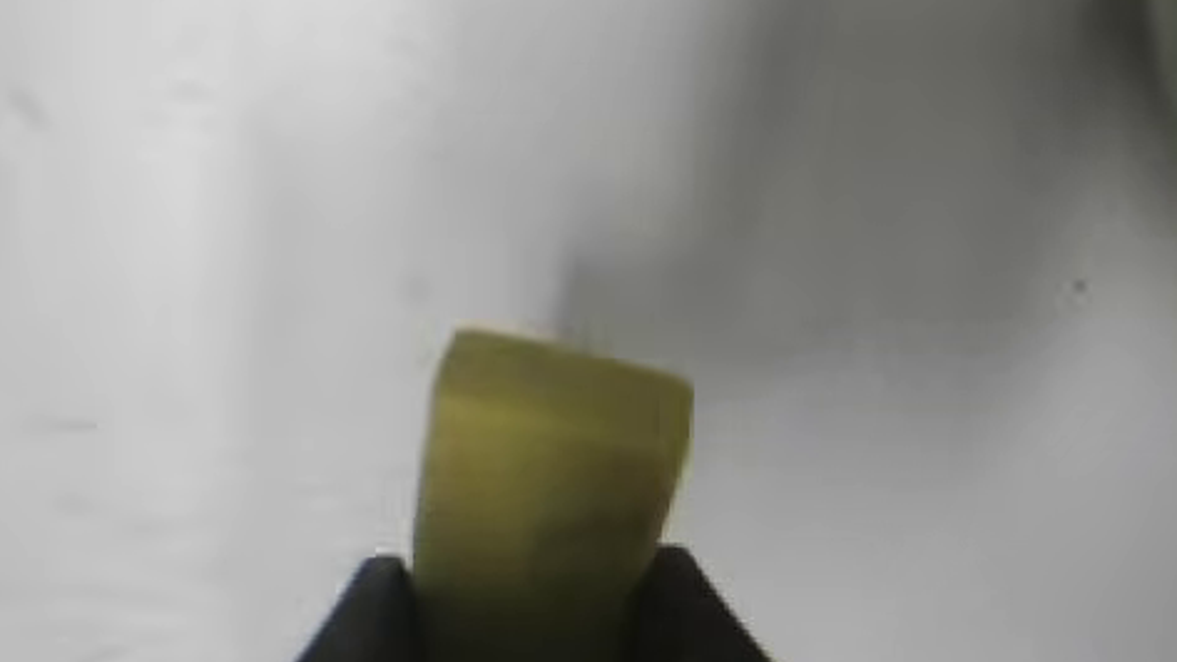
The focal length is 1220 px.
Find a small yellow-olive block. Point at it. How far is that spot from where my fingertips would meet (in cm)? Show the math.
Where the fingertips would meet: at (528, 647), depth ≈ 12.1 cm
Small yellow-olive block: at (551, 513), depth ≈ 10.7 cm
Ahead = object depth − fingertip depth = 10.7 − 12.1 = -1.4 cm
Right of the fingertips ≈ 0.2 cm
Down from the fingertips ≈ -1.5 cm
Straight-line distance = √(ahead² + right² + down²) = √((-1.4)² + 0.2² + (-1.5)²) = 2.1 cm
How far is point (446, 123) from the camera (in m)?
0.152
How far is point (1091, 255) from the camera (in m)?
0.160
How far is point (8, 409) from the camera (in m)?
0.171
